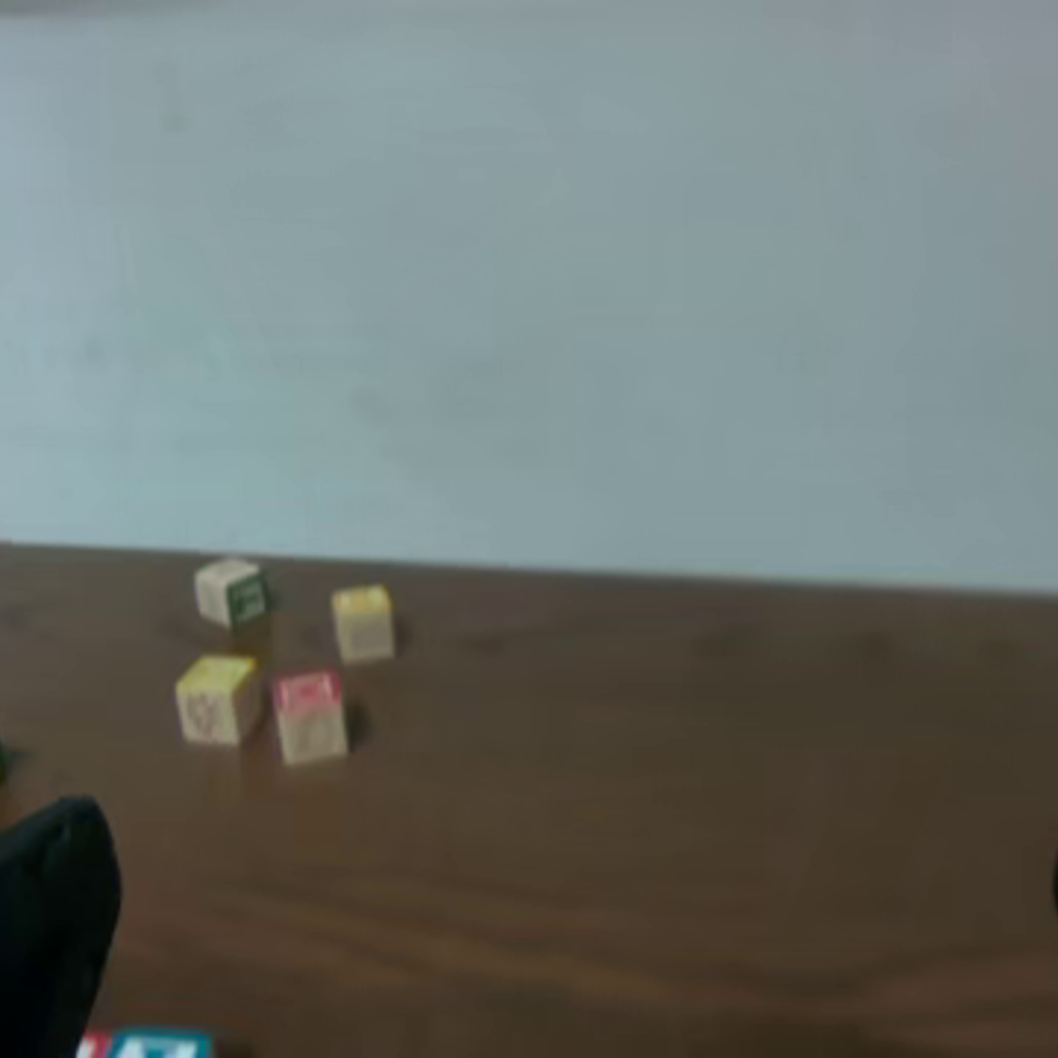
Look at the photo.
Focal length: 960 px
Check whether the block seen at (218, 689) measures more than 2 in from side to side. no
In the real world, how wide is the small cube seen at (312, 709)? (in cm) 3.2 cm
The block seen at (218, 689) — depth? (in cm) 46.1 cm
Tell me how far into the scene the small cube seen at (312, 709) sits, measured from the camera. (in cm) 44.8 cm
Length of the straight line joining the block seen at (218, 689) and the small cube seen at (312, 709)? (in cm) 5.1 cm
